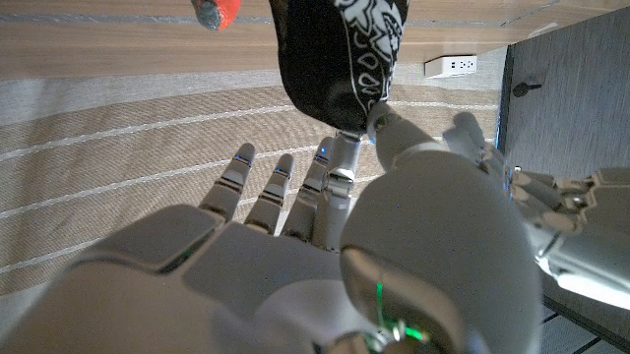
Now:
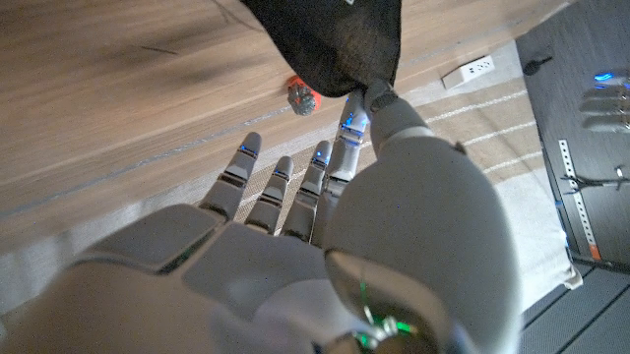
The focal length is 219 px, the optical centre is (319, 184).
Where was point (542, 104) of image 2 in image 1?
[515, 129]
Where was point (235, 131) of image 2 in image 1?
[141, 25]
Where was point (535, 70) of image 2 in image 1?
[523, 93]
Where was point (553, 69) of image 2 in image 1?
[537, 97]
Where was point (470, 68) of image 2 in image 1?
[452, 62]
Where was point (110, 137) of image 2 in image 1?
out of view
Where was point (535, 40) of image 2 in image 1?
[533, 62]
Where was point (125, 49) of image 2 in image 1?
out of view
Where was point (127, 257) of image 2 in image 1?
on the gripper
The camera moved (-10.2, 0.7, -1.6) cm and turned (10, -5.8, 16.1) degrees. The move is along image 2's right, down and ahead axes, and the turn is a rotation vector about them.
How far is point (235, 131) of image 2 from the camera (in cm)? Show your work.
In image 1: (141, 25)
Lens distortion: small, but non-square pixels can throw off triangulation
Estimated depth ≈ 34.3 cm
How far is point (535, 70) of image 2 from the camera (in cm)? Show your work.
In image 1: (523, 93)
Lens distortion: small, but non-square pixels can throw off triangulation
Estimated depth ≈ 143.1 cm
